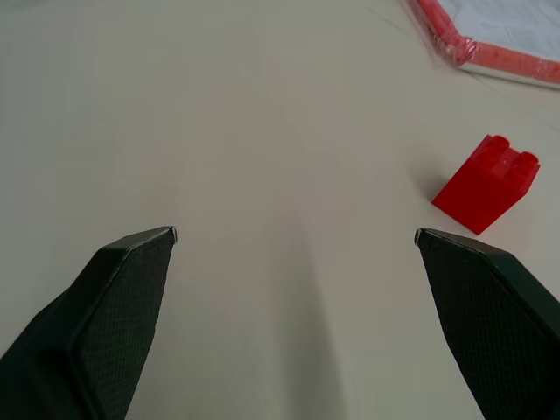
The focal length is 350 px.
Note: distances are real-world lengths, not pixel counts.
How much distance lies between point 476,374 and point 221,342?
0.086 meters

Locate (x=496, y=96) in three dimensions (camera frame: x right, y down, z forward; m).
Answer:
(0.201, -0.103, 0.312)

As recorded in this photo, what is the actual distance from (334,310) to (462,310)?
79 millimetres

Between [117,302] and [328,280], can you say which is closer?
[117,302]

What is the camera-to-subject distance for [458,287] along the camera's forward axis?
0.079 m

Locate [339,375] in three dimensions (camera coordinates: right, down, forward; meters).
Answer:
(0.025, 0.064, 0.133)

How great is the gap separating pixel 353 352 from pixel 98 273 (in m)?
0.109

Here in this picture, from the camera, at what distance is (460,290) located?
7.8 cm

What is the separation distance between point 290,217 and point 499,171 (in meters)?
0.114

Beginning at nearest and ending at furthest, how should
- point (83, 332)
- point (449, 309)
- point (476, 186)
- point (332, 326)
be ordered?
point (83, 332), point (449, 309), point (332, 326), point (476, 186)

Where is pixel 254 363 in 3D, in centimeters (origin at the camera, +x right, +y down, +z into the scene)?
(-0.8, 5.7, 12.9)

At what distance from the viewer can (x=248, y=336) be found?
135 mm

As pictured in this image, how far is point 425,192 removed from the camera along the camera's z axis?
213 millimetres

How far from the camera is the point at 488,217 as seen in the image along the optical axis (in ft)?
0.634

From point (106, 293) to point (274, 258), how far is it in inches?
4.14

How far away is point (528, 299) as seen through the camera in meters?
0.060

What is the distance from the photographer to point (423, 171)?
224 millimetres

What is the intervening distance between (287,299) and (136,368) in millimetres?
86

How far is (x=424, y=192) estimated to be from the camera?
21.3 cm

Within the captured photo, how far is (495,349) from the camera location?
65mm

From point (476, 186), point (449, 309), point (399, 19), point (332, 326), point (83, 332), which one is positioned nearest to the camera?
point (83, 332)

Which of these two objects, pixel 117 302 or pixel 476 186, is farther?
pixel 476 186
